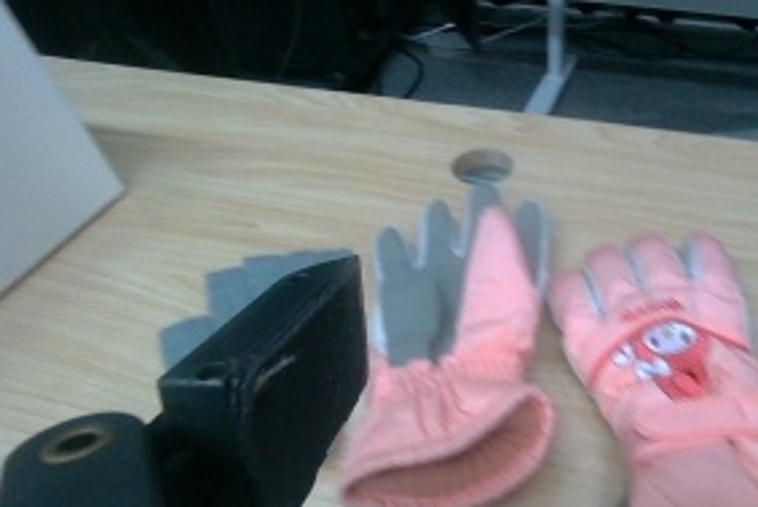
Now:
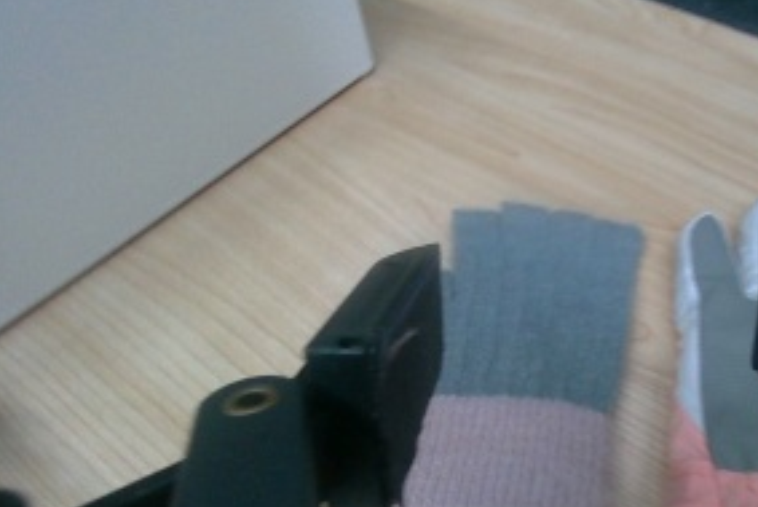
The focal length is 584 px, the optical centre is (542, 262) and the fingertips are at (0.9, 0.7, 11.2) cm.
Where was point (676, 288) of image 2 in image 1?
[373, 279]
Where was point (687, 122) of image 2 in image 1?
[385, 172]
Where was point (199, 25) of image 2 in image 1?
out of view
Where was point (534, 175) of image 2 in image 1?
[270, 236]
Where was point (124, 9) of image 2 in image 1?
out of view
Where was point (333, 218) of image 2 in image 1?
[105, 308]
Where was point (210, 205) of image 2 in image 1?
out of view
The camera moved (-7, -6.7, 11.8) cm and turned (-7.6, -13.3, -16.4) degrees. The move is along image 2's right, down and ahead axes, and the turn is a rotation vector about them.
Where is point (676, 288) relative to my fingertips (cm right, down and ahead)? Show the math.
In image 1: (373, 279)
Lens distortion: small
Corrected for the turn = (373, 279) rotated by (7.6, 13.3, 16.4) degrees = (523, 175)
Parallax in x = 523 - 676 = -153 px
Pixels from centre = 523 - 542 = -19 px
Depth = (focal length · move right - pixels from centre · move ahead) / parallax = (584 · (-7) - (-19) · 11.8) / (-153) = (-4088 - (-224.2)) / (-153) = -3863.8 / (-153) = 25.3 cm
Right of the camera = (x - centre x) · depth / focal length = (676 - 542) · 25.3 / 584 = 5.8 cm
Down from the camera = (y - centre y) · depth / focal length = (288 - 262) · 25.3 / 584 = 1.1 cm
From the fingertips = (right, down, depth) - fingertips = (5.8, 1.1, 25.3) - (0.9, 0.7, 11.2) = (4.9, 0.4, 14.1) cm
Is that point where the fingertips would close? no
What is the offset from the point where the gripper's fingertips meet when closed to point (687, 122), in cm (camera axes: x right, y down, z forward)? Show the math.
In image 1: (385, 172)
Lens distortion: small
Corrected for the turn = (385, 172) rotated by (7.6, 13.3, 16.4) degrees = (562, 73)
Parallax in x = 562 - 687 = -125 px
Pixels from centre = 562 - 542 = 20 px
Depth = (focal length · move right - pixels from centre · move ahead) / parallax = (584 · (-7) - 20 · 11.8) / (-125) = (-4088 - 236) / (-125) = -4324 / (-125) = 34.6 cm
Right of the camera = (x - centre x) · depth / focal length = (687 - 542) · 34.6 / 584 = 8.6 cm
Down from the camera = (y - centre y) · depth / focal length = (122 - 262) · 34.6 / 584 = -8.3 cm
From the fingertips = (right, down, depth) - fingertips = (8.6, -8.3, 34.6) - (0.9, 0.7, 11.2) = (7.7, -9.0, 23.4) cm
Is that point where the fingertips would close? no
